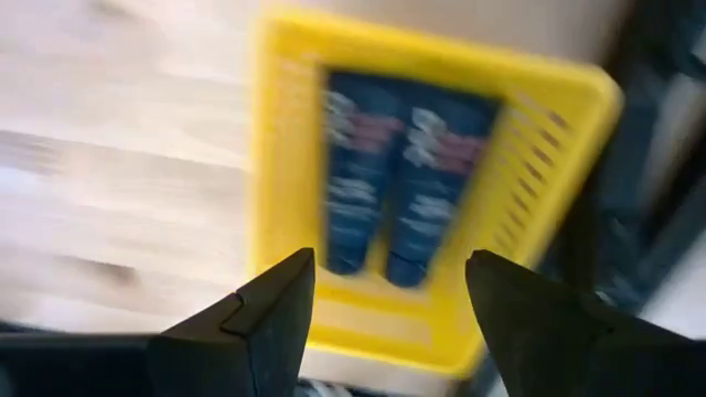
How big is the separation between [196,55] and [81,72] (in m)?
0.064

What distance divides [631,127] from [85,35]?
0.840 feet

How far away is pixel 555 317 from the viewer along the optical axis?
6.5 centimetres

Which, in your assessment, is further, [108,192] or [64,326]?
[64,326]

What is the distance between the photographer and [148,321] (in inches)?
11.36

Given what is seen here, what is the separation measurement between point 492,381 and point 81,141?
314 mm

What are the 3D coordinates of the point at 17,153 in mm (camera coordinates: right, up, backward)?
(-200, 28, -209)

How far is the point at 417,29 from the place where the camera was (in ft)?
0.531

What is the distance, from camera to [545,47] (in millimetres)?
162

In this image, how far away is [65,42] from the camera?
173 mm

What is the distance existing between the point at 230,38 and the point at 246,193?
8.7 centimetres

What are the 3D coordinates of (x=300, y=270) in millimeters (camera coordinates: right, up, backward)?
(-13, -17, -87)

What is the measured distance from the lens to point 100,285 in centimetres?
26.8

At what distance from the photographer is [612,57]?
156 mm

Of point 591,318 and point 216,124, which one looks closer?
point 591,318

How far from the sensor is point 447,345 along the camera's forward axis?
0.258 meters

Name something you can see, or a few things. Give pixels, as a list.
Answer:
- dark-blue bottles (425, 193)
- yellow tray (277, 199)

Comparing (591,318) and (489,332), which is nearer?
(591,318)
